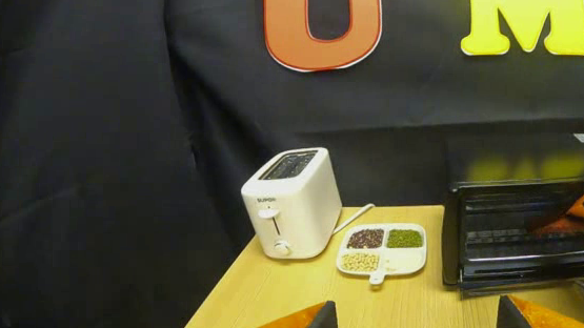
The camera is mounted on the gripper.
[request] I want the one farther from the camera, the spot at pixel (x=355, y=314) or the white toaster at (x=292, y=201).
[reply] The white toaster at (x=292, y=201).
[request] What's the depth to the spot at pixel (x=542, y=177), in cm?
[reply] That's 30.7 centimetres.
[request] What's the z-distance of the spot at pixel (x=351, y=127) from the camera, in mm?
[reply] Looks like 704 millimetres.
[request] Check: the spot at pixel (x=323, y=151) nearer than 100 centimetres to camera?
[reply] yes
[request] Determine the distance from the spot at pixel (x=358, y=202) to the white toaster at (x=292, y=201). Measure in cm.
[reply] About 28.1 centimetres apart.
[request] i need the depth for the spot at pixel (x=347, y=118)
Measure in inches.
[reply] Maybe 27.7 inches.
